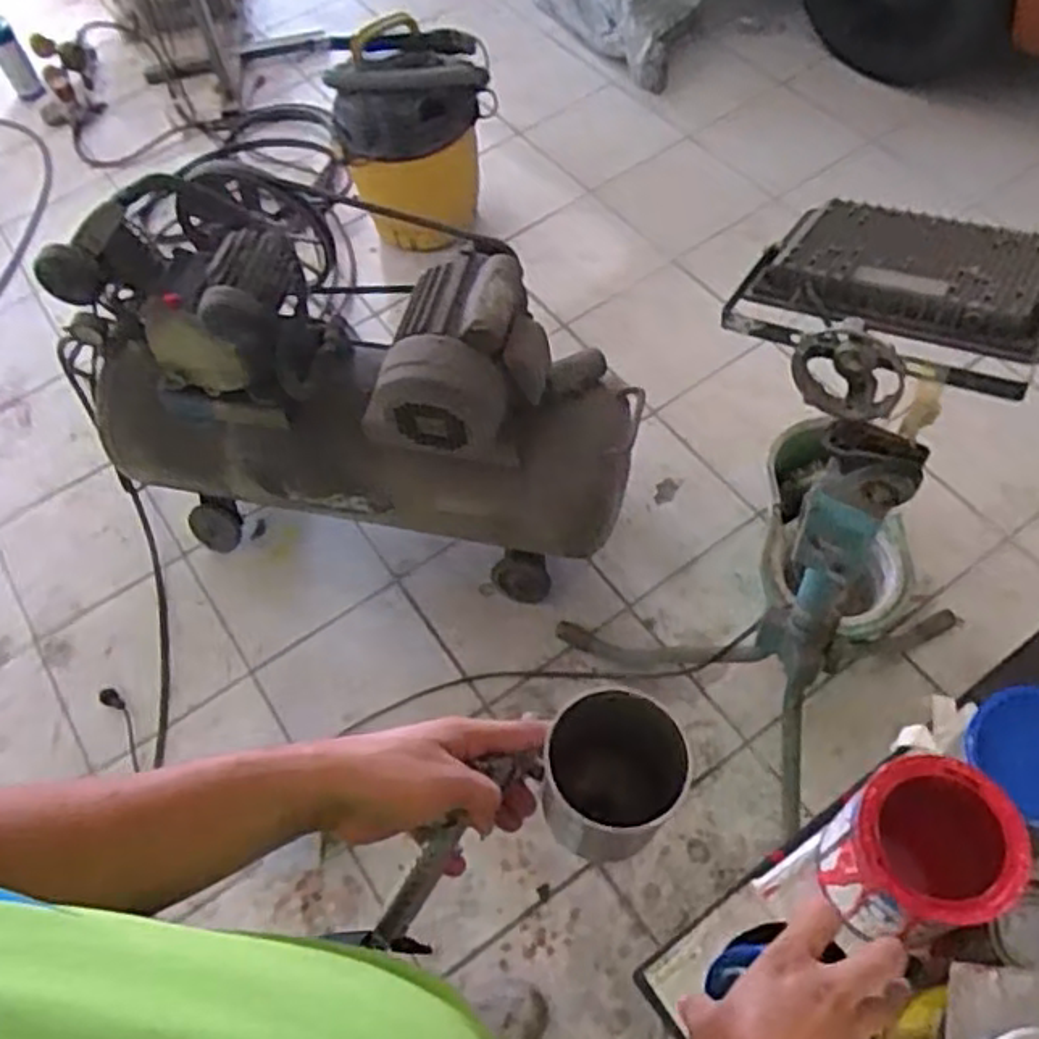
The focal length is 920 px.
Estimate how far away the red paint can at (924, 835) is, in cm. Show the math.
Endpoints: (820, 860), (1032, 859)
Physical span: about 14.8 cm
Apparent span = sqrt((1032 - 820)^2 + (860 - 859)^2) = 212 px
Distance = focal length * physical span / apparent span = 920 * 14.8 / 212 = 64.2 cm
